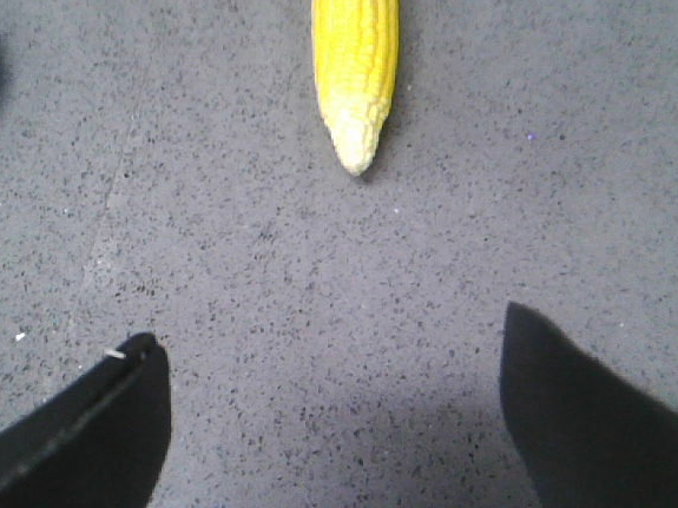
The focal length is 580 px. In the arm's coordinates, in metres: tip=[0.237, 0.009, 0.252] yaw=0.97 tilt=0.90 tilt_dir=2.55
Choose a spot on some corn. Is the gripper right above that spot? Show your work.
Corn: at (356, 24)
Spot straight below the gripper: (351, 470)
Error right in the image ≈ 0.011 m
Error up in the image ≈ 0.205 m
Image right, in the arm's axes = (cos(yaw), sin(yaw)) = (cos(0.97), sin(0.97)) = (0.565, 0.825)
Image up, in the arm's axes = (-sin(yaw), cos(yaw)) = (-0.825, 0.565)
Move = error right · image right + error up · image up = 0.011 · (0.565, 0.825) + 0.205 · (-0.825, 0.565) = (-0.163, 0.125) m
Target = tip + move = (0.237, 0.009) + (-0.163, 0.125) = (0.074, 0.134) m
Length of the move = √((-0.163)² + 0.125²) = 0.205 m
Lined up (within 0.02 m)? 0.205 ≥ 0.02, so no
